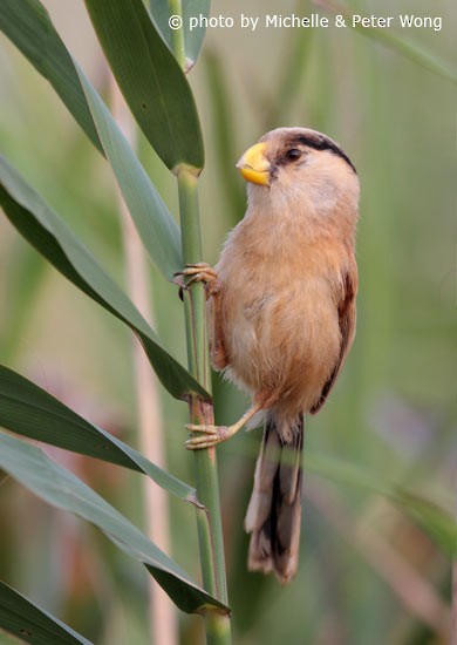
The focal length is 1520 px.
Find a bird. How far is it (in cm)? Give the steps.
Location: (282, 318)
Endpoints: (261, 571), (300, 128)
Size in the image = sqrt((300 - 261)**2 + (571 - 128)**2) = 445 px
Physical size ~ 17.0 cm
Depth = focal length * physical size / size in the image = 1520 * 17.0 / 445 = 58.1 cm
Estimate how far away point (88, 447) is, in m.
0.410
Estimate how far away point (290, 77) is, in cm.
64.0
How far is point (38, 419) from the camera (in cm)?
40.7
